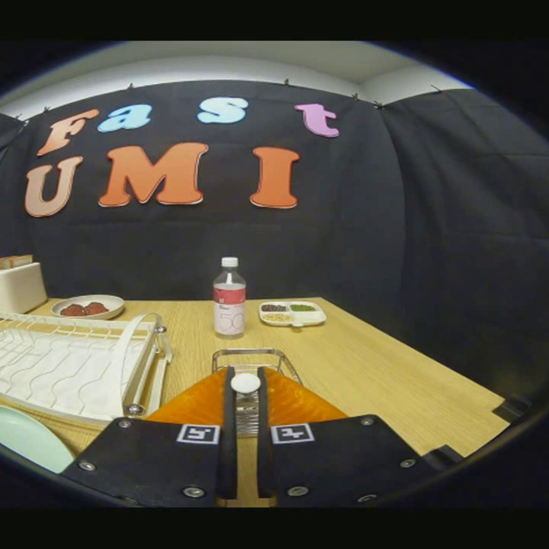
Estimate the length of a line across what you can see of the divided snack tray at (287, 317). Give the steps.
Actual size ≈ 16.1 cm
Edge pixels: (258, 313), (325, 313)
Size in pixels = 325 − 258 = 67 px
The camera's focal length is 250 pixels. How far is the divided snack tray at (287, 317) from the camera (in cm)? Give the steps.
Distance from the camera = focal length × actual size ÷ size in pixels = 250 × 16.1 ÷ 67 = 60.1 cm
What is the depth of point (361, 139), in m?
0.691
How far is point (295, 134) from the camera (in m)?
0.675
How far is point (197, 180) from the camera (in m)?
0.676
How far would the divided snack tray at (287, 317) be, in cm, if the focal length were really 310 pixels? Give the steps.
Distance from the camera = focal length × actual size ÷ size in pixels = 310 × 16.1 ÷ 67 = 74.5 cm
